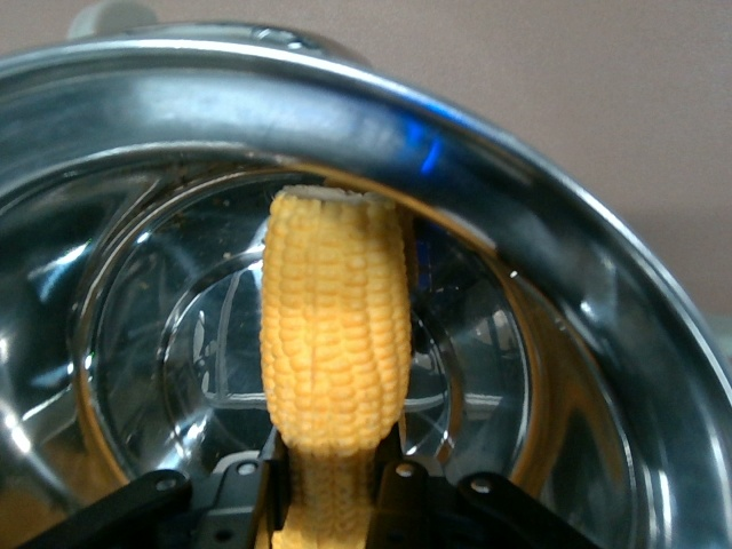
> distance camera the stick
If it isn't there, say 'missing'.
missing
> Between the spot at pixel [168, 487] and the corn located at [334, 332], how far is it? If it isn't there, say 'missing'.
about 5.5 centimetres
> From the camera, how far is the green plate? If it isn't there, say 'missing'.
missing
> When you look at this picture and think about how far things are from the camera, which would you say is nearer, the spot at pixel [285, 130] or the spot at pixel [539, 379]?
the spot at pixel [285, 130]
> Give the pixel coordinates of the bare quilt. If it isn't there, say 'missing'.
missing
